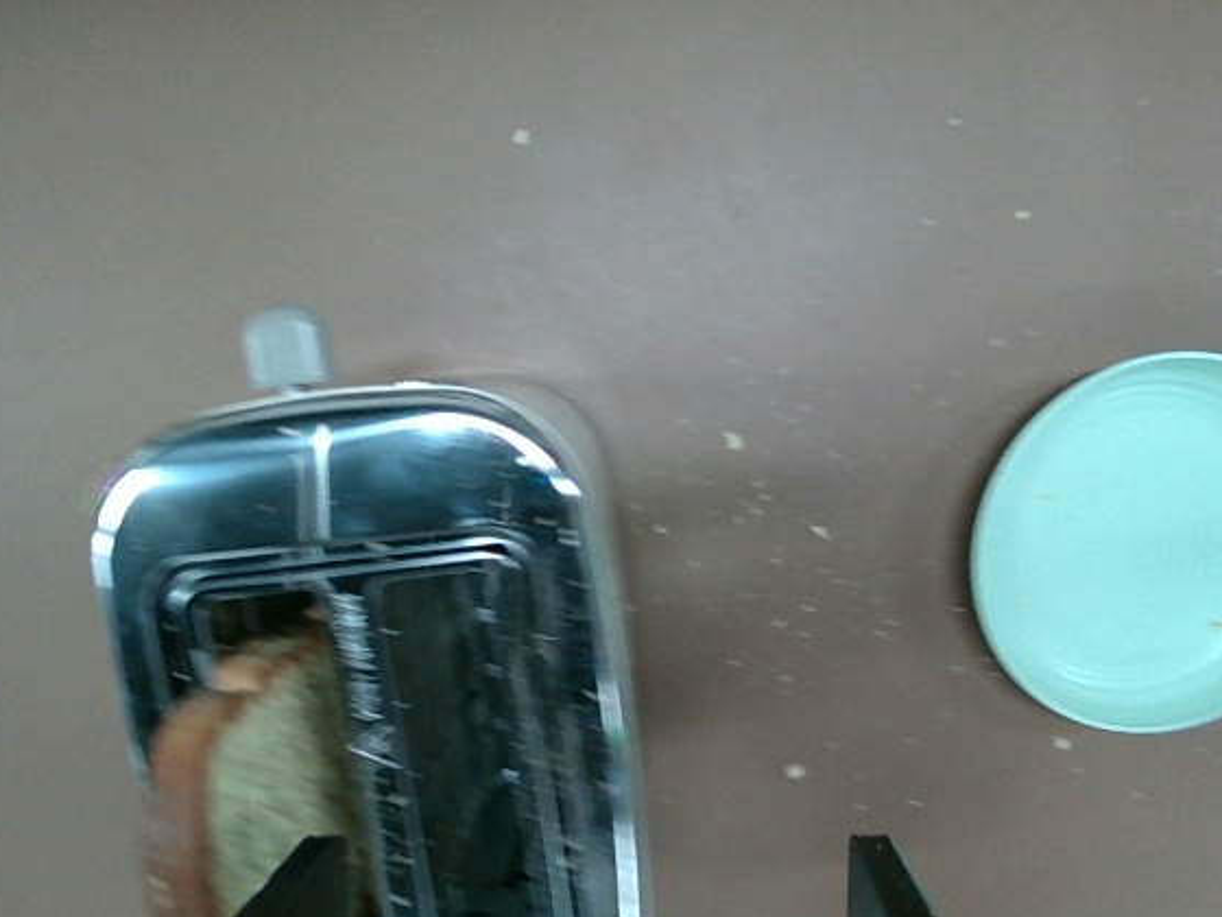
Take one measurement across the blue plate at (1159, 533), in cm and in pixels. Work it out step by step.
Real span ≈ 19.8 cm
Opposite edges: (1158, 354), (1158, 730)
Span in pixels = 730 − 354 = 376 px
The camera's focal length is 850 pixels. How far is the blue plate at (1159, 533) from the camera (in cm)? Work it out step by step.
Depth = focal length × real span / span in pixels = 850 × 19.8 / 376 = 44.8 cm
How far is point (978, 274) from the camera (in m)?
0.416
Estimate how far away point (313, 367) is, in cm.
28.6
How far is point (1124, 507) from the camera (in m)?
0.436
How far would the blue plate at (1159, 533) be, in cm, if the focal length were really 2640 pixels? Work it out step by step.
Depth = focal length × real span / span in pixels = 2640 × 19.8 / 376 = 139.0 cm
